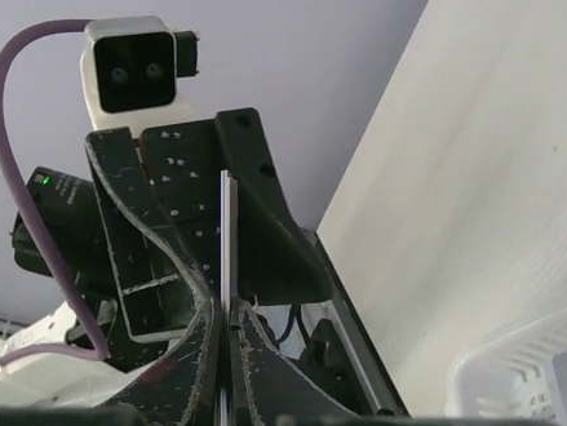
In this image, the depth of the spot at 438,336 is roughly 39.5 centimeters.
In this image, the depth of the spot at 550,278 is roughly 31.8 centimeters.
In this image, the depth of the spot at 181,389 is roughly 8.0 centimeters.
